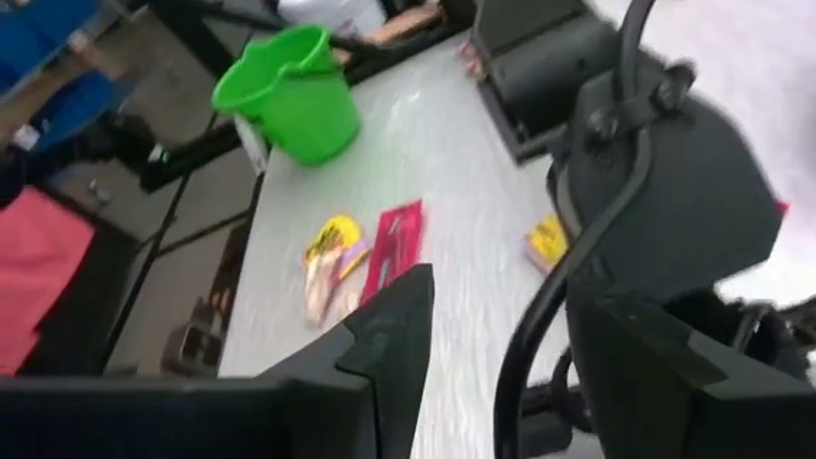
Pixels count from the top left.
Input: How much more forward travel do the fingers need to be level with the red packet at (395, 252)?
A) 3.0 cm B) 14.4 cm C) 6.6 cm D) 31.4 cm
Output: D) 31.4 cm
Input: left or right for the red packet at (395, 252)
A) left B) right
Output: A) left
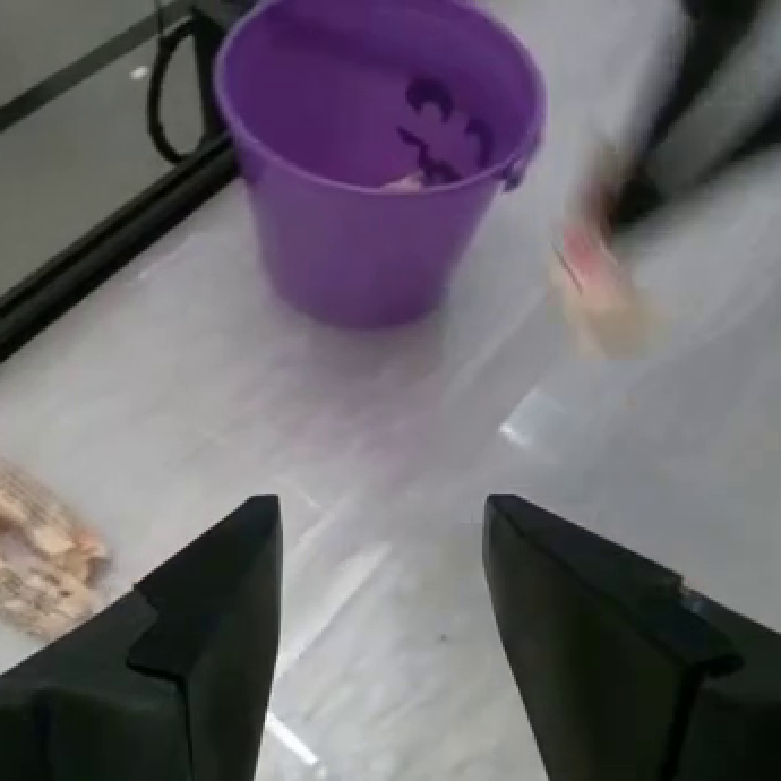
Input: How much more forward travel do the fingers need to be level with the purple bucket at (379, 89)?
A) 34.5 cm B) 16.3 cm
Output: A) 34.5 cm
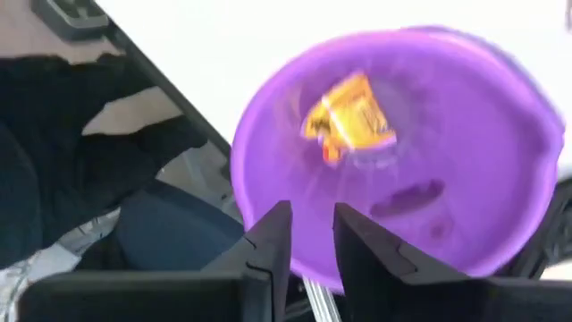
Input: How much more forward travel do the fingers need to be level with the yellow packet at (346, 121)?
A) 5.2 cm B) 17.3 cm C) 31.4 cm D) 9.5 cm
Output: B) 17.3 cm
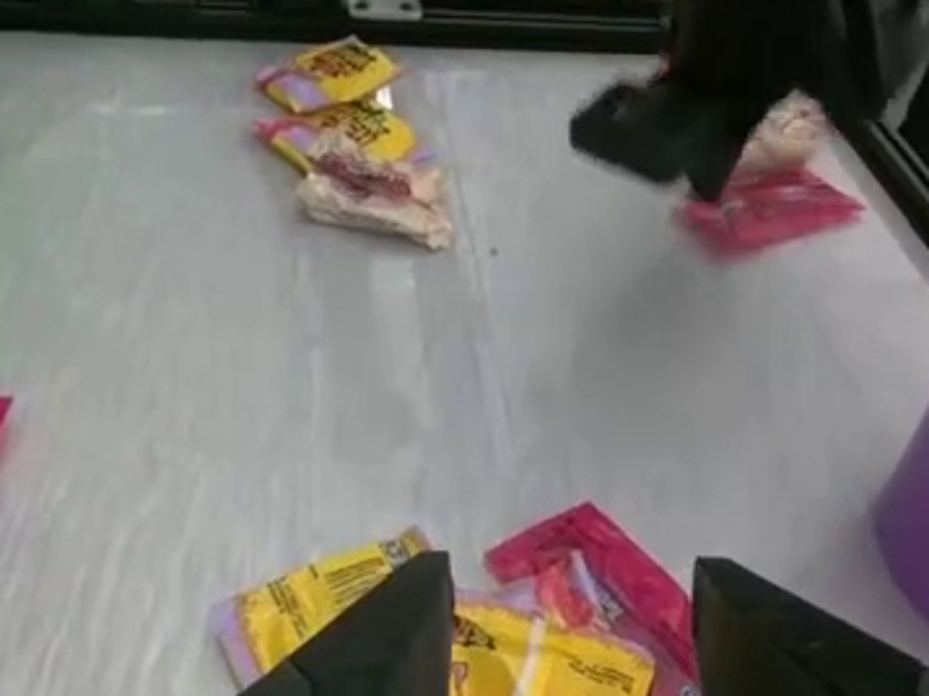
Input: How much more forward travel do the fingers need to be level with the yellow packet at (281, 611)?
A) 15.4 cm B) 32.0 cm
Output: A) 15.4 cm
